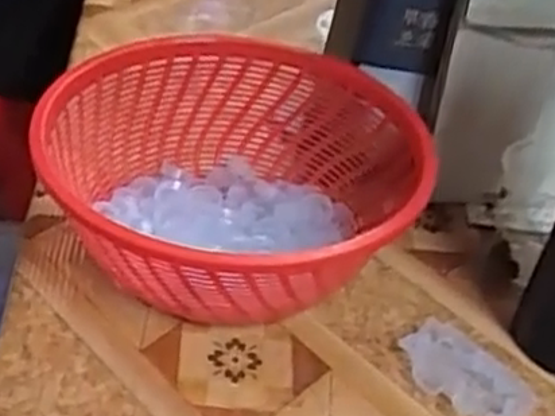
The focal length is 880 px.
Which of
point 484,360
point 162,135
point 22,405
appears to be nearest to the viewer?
point 22,405

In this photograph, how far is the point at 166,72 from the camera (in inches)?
21.36

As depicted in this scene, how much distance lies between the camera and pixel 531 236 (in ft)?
1.79

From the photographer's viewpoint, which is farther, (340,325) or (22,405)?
(340,325)

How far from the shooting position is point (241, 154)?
0.57 metres

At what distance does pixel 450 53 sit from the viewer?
51.3cm

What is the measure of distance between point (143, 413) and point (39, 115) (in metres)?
0.16

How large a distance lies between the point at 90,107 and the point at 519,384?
283 millimetres

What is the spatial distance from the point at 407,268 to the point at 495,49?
0.430 feet

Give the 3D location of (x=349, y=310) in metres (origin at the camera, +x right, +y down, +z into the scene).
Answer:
(0.038, 0.056, 0.478)

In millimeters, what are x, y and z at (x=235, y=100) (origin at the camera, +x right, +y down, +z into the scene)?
(-27, -67, 561)

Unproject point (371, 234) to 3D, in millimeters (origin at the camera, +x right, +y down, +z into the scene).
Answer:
(42, 13, 409)

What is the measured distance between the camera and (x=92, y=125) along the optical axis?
0.53 metres

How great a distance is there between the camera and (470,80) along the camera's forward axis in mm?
522

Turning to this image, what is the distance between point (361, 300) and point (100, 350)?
0.15 meters

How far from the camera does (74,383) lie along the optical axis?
1.383 ft

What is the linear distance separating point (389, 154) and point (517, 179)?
90 millimetres

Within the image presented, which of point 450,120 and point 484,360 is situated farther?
point 450,120

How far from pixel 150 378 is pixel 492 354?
179 mm

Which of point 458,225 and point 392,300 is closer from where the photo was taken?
point 392,300

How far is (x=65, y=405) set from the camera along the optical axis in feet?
1.34

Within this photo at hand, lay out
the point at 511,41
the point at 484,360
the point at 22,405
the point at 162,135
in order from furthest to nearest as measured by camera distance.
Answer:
the point at 162,135, the point at 511,41, the point at 484,360, the point at 22,405

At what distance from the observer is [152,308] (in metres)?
0.46
